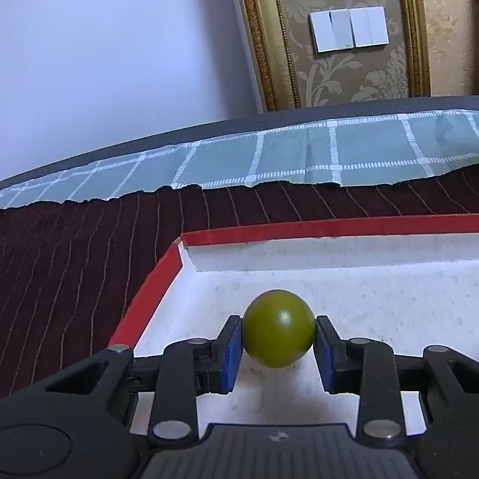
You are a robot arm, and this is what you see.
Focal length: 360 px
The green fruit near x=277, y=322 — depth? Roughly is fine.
roughly 137 mm
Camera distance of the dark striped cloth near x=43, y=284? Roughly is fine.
roughly 285 mm
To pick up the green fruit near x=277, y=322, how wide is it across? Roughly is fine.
roughly 30 mm
